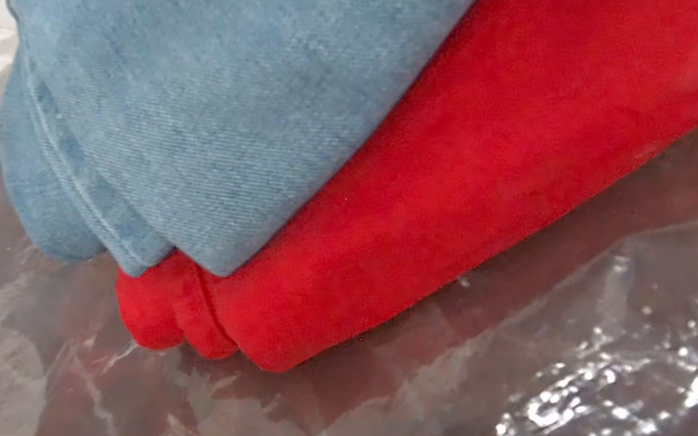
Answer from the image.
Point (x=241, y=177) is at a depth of 16.5 cm.
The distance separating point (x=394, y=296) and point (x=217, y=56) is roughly 8.2 cm.
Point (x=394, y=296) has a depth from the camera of 17.5 cm.
